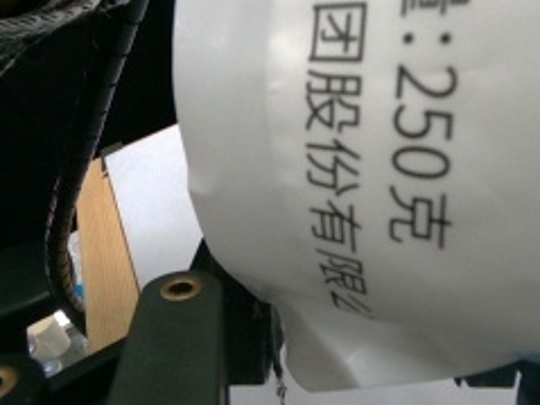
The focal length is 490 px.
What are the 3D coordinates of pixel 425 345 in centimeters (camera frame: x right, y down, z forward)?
(2.3, 2.1, 7.2)

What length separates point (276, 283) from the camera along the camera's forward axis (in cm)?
7.7

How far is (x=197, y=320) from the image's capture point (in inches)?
2.77

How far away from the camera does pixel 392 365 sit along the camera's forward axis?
0.075 meters

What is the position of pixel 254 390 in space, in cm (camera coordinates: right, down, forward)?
(-0.6, 7.7, 20.6)

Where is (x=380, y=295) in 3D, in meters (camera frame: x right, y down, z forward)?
(0.015, 0.012, 0.064)

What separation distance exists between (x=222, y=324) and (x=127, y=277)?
0.255m

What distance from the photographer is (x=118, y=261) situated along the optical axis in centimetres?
32.7

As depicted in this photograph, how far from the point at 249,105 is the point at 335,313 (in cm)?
3.5

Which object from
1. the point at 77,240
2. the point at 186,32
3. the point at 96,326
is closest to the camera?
the point at 186,32

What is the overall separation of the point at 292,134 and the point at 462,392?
0.155 m

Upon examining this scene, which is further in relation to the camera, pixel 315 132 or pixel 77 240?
pixel 77 240

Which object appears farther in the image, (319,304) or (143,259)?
(143,259)

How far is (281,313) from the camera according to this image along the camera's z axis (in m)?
0.084

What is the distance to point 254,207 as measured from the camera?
0.069 metres

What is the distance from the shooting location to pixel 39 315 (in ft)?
1.249

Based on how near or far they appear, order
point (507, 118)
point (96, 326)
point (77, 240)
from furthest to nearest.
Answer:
point (77, 240) → point (96, 326) → point (507, 118)

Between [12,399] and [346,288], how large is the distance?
0.138 feet

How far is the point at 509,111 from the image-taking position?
0.151ft

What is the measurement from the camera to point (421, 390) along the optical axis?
18.2 cm

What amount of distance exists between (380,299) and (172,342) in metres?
0.028

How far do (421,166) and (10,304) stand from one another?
0.387 m

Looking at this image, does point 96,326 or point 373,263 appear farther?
point 96,326
